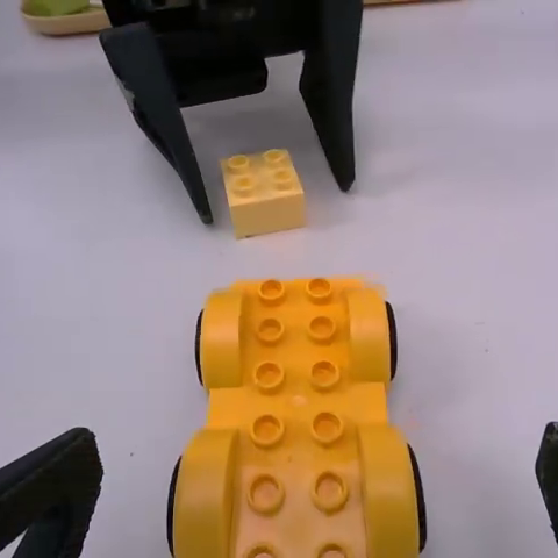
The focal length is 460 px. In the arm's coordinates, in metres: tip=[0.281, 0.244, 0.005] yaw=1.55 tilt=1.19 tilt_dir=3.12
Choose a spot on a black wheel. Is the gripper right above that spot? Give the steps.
Black wheel: at (414, 464)
Spot straight below the gripper: (318, 486)
Gap right in the picture ≈ 0.024 m
Gap up in the picture ≈ 0.004 m
Picture right, in the arm's axes = (cos(yaw), sin(yaw)) = (cos(1.55), sin(1.55)) = (0.021, 1.000)
Picture up, in the arm's axes = (-sin(yaw), cos(yaw)) = (-1.000, 0.021)
Move = gap right * picture right + gap up * picture up = 0.024 * (0.021, 1.000) + 0.004 * (-1.000, 0.021) = (-0.003, 0.024) m
Target = tip + move = (0.281, 0.244) + (-0.003, 0.024) = (0.278, 0.268) m
Length of the move = sqrt((-0.003)^2 + 0.024^2) = 0.024 m
Lined up (within 0.02 m)? 0.024 >= 0.02, so no
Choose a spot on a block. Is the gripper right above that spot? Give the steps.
Block: at (264, 192)
Spot straight below the gripper: (318, 486)
Gap right in the picture ≈ -0.022 m
Gap up in the picture ≈ 0.120 m
Picture right, in the arm's axes = (cos(yaw), sin(yaw)) = (cos(1.55), sin(1.55)) = (0.021, 1.000)
Picture up, in the arm's axes = (-sin(yaw), cos(yaw)) = (-1.000, 0.021)
Move = gap right * picture right + gap up * picture up = -0.022 * (0.021, 1.000) + 0.120 * (-1.000, 0.021) = (-0.120, -0.019) m
Target = tip + move = (0.281, 0.244) + (-0.120, -0.019) = (0.161, 0.225) m
Length of the move = sqrt((-0.120)^2 + (-0.019)^2) = 0.121 m
Lined up (within 0.02 m)? 0.121 >= 0.02, so no
